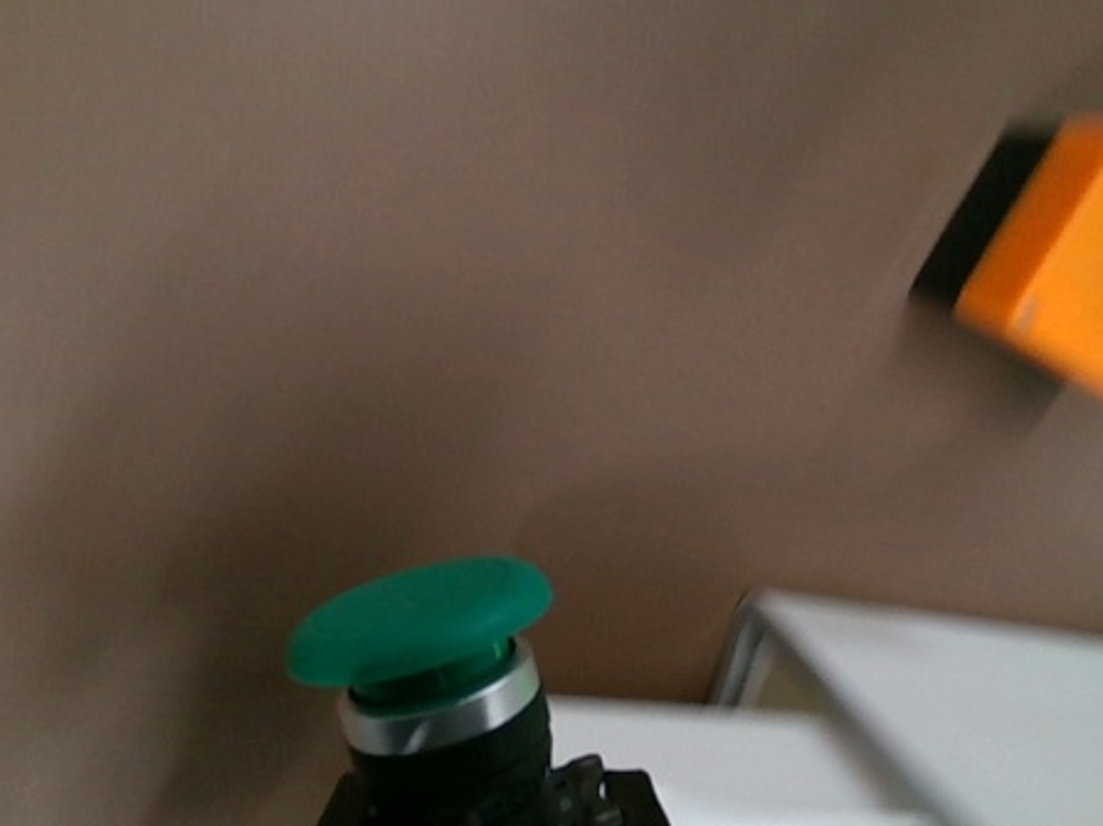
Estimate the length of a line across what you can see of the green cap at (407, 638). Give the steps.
True span ≈ 3.7 cm
Edge pixels: (290, 664), (546, 609)
Apparent span = √((546 - 290)² + (664 - 609)²) = 262 px
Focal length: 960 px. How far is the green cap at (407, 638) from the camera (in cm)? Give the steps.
Depth = focal length × true span / apparent span = 960 × 3.7 / 262 = 13.6 cm
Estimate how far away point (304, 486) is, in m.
0.353
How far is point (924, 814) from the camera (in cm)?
27.6
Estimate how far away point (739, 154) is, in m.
0.341
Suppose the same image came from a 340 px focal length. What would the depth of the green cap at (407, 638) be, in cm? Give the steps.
Depth = focal length × true span / apparent span = 340 × 3.7 / 262 = 4.8 cm
